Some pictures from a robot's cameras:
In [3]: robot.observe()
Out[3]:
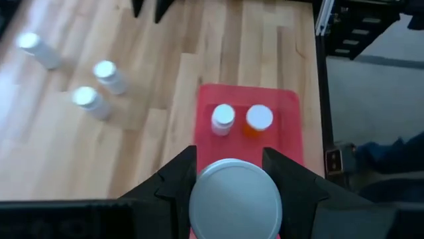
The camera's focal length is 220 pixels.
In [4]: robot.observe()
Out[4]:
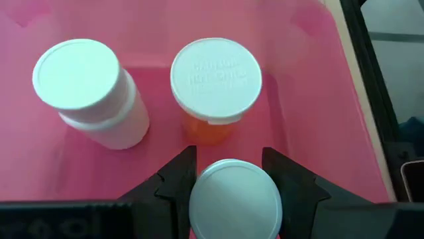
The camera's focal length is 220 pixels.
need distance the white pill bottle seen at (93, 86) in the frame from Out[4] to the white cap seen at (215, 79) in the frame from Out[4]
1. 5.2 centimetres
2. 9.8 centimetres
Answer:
1
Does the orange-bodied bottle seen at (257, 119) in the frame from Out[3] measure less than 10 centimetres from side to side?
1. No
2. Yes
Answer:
2
